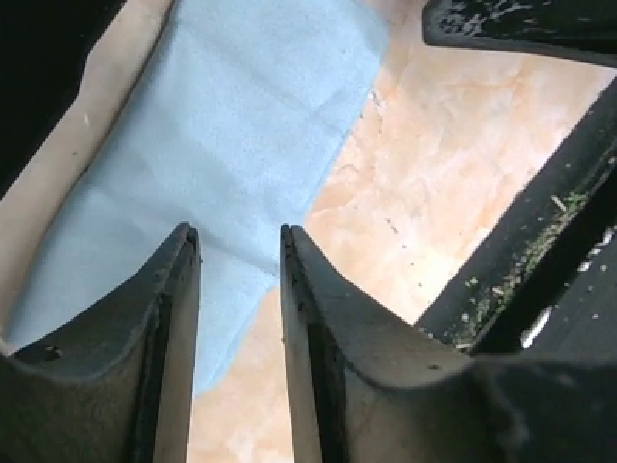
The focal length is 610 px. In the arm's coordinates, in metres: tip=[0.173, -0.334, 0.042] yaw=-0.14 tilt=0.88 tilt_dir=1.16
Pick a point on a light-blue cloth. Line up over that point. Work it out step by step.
Light-blue cloth: at (240, 115)
Going straight down, the gripper lands at: (207, 224)
Offset right in the picture: about 0.010 m
Offset up in the picture: about 0.032 m
Picture right, in the arm's axes = (cos(yaw), sin(yaw)) = (cos(-0.14), sin(-0.14)) = (0.990, -0.140)
Picture up, in the arm's axes = (-sin(yaw), cos(yaw)) = (0.140, 0.990)
Move = offset right * picture right + offset up * picture up = 0.010 * (0.990, -0.140) + 0.032 * (0.140, 0.990) = (0.014, 0.030) m
New position = tip + move = (0.173, -0.334) + (0.014, 0.030) = (0.187, -0.304) m
Length of the move = sqrt(0.014^2 + 0.030^2) = 0.033 m
Already lined up (within 0.02 m)? 0.033 >= 0.02, so no
